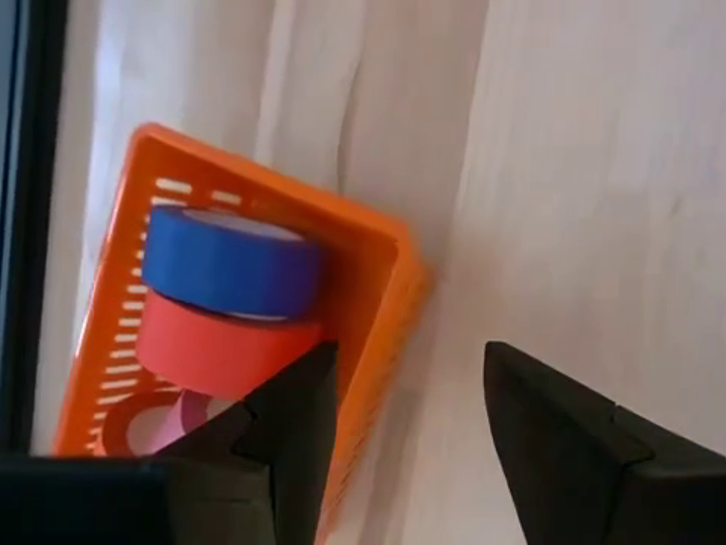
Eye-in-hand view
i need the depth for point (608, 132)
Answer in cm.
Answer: The depth is 15.4 centimetres.
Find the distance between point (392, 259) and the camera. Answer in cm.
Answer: It's roughly 18.0 centimetres from the lens.
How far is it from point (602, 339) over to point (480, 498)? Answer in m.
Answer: Straight line: 0.070 metres.
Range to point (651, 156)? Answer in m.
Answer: That's 0.149 metres.
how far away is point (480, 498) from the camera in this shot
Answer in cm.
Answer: Roughly 17.1 centimetres from the viewpoint.
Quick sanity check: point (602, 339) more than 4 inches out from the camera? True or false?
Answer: True.
